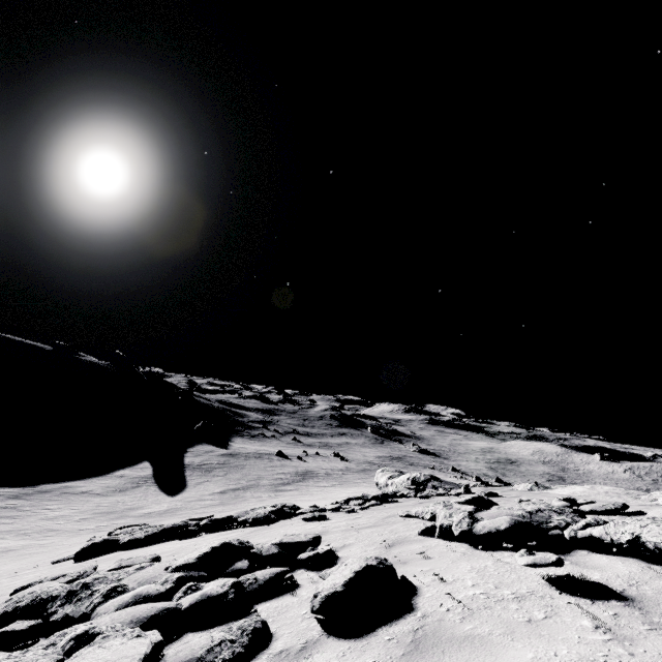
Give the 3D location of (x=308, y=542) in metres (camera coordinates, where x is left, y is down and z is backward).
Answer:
(0.44, 4.21, -6.59)

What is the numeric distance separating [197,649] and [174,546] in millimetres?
8989

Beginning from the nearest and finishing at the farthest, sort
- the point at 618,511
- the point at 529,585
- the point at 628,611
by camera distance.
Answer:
the point at 628,611 < the point at 529,585 < the point at 618,511

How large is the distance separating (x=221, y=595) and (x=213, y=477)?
4603 centimetres

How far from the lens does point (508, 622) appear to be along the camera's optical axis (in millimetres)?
3029

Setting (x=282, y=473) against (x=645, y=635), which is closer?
(x=645, y=635)

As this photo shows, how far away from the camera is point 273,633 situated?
3721mm

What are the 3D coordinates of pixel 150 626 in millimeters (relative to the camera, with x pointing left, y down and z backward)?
(2211, 3618, -4055)

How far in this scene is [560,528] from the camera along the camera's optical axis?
566 centimetres

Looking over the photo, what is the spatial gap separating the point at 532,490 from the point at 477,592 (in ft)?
80.0

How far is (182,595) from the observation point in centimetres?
479

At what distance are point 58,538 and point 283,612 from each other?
28099 millimetres

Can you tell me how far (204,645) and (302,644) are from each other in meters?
1.00

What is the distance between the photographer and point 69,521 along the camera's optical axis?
2703cm

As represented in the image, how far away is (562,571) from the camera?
4.30 m

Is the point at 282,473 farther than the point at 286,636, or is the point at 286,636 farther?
the point at 282,473

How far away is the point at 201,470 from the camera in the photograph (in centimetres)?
4862

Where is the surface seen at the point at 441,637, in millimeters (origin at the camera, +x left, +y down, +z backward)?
(-985, 2743, -2961)

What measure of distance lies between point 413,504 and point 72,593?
38.9ft

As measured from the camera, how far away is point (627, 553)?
492 centimetres

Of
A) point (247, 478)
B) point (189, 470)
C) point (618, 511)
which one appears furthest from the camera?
point (189, 470)

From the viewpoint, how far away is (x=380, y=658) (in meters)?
2.83
